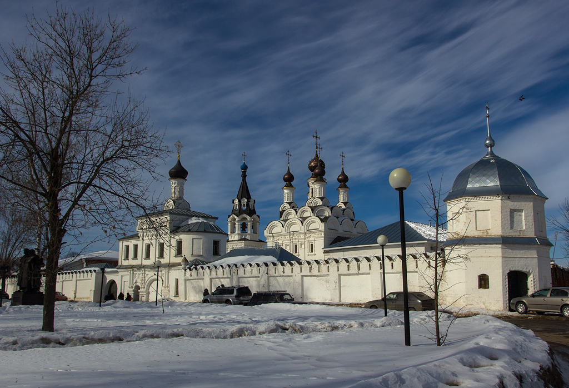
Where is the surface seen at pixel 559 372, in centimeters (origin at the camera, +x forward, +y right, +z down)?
(602, 379, 246)

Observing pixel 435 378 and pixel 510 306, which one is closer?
pixel 435 378

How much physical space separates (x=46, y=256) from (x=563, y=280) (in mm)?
34522

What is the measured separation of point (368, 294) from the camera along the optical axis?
21484 millimetres

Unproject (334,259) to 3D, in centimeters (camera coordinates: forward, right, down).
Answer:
(2344, 270, 351)

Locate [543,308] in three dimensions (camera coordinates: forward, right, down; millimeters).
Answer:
(15836, 9406, 4144)

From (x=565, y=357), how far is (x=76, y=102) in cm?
1107

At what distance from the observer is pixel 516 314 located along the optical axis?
16.6m

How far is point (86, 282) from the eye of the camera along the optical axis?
4072cm

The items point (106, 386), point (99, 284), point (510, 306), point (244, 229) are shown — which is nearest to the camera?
point (106, 386)

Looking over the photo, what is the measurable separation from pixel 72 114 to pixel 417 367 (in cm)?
861

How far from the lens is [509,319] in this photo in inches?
589

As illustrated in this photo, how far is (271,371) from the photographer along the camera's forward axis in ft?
15.7

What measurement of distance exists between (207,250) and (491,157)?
1043 inches

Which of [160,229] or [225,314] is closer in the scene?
[160,229]

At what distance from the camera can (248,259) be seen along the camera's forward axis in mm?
32281

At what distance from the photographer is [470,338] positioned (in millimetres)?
7301

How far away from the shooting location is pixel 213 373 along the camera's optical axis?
471cm

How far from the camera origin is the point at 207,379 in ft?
14.1

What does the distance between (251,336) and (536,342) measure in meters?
4.78

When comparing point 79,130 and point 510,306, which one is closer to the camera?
point 79,130

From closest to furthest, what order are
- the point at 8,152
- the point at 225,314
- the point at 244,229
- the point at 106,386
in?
1. the point at 106,386
2. the point at 8,152
3. the point at 225,314
4. the point at 244,229

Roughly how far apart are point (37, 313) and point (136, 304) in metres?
7.26
